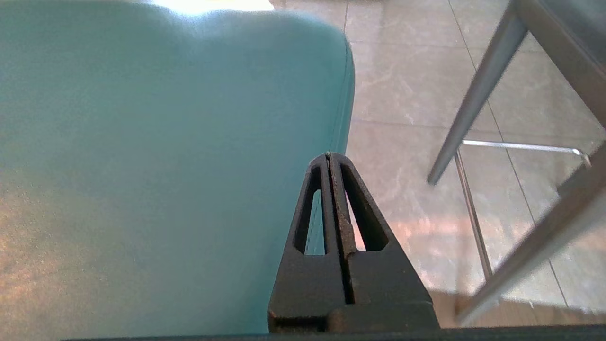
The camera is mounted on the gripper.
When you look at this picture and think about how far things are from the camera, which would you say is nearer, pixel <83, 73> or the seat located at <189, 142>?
seat located at <189, 142>

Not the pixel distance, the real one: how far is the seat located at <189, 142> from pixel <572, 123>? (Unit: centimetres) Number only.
146.4

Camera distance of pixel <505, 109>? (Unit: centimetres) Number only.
122.3

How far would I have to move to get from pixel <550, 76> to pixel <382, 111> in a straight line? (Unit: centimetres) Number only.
83.1

